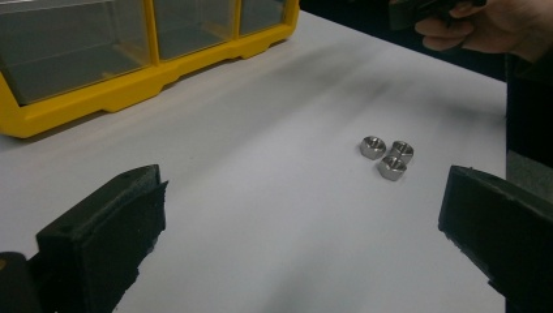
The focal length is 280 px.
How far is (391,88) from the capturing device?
0.397 metres

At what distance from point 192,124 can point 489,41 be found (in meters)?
0.335

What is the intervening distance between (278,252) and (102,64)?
0.217 m

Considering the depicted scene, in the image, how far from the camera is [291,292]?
170 mm

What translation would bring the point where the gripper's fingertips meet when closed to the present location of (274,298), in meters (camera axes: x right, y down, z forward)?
(-0.011, 0.076, 0.053)

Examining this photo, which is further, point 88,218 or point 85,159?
point 85,159

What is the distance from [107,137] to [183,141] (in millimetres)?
61

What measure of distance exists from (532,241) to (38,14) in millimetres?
278

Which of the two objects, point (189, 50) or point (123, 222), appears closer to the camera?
point (123, 222)

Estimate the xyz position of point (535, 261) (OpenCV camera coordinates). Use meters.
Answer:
(0.057, 0.023, 0.062)

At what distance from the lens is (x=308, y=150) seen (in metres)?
0.269

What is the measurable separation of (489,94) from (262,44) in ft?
1.172

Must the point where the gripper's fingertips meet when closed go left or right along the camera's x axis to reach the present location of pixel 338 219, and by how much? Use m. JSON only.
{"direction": "right", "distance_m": 0.038}

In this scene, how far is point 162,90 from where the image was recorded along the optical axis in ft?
0.979

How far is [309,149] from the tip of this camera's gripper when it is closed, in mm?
159

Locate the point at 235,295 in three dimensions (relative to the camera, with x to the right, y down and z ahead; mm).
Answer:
(-24, 81, 164)

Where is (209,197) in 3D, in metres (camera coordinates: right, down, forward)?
(-0.050, 0.030, 0.210)

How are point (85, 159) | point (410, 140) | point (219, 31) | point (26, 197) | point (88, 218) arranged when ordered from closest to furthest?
point (88, 218), point (26, 197), point (85, 159), point (410, 140), point (219, 31)

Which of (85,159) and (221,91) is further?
(221,91)

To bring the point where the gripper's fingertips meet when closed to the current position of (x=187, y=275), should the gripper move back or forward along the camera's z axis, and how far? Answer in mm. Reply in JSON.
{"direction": "forward", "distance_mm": 54}

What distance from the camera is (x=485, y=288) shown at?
193 mm

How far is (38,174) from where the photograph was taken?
20.0 cm

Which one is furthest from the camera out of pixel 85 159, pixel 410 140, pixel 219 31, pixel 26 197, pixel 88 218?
pixel 219 31

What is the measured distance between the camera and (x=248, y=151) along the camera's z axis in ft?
0.830

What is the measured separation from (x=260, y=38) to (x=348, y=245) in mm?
303

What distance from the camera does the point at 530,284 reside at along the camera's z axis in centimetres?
6.2

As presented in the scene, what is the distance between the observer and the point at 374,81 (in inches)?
15.93
